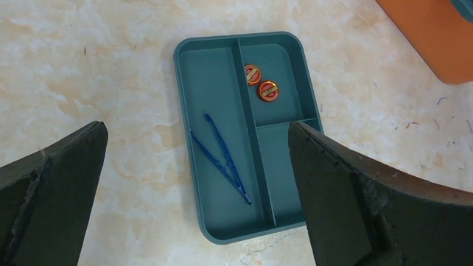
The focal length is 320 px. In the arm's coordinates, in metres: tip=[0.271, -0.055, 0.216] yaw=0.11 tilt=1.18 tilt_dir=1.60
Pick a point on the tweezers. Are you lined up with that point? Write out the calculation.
Tweezers: at (235, 180)
Going straight down, the gripper lands at: (159, 162)
Error right in the picture: about 0.083 m
Error up in the picture: about -0.018 m
Picture right, in the arm's axes = (cos(yaw), sin(yaw)) = (cos(0.11), sin(0.11)) = (0.994, 0.110)
Picture up, in the arm's axes = (-sin(yaw), cos(yaw)) = (-0.110, 0.994)
Move = error right * picture right + error up * picture up = 0.083 * (0.994, 0.110) + (-0.018) * (-0.110, 0.994) = (0.084, -0.009) m
New position = tip + move = (0.271, -0.055) + (0.084, -0.009) = (0.355, -0.064) m
Length of the move = sqrt(0.084^2 + (-0.009)^2) = 0.084 m
Lined up (within 0.02 m)? 0.084 >= 0.02, so no
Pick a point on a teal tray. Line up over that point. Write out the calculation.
Teal tray: at (211, 59)
Going straight down, the gripper lands at: (159, 162)
Error right in the picture: about 0.056 m
Error up in the picture: about 0.121 m
Picture right, in the arm's axes = (cos(yaw), sin(yaw)) = (cos(0.11), sin(0.11)) = (0.994, 0.110)
Picture up, in the arm's axes = (-sin(yaw), cos(yaw)) = (-0.110, 0.994)
Move = error right * picture right + error up * picture up = 0.056 * (0.994, 0.110) + 0.121 * (-0.110, 0.994) = (0.042, 0.126) m
New position = tip + move = (0.271, -0.055) + (0.042, 0.126) = (0.313, 0.071) m
Length of the move = sqrt(0.042^2 + 0.126^2) = 0.133 m
Lined up before the move (within 0.02 m)? 0.133 >= 0.02, so no
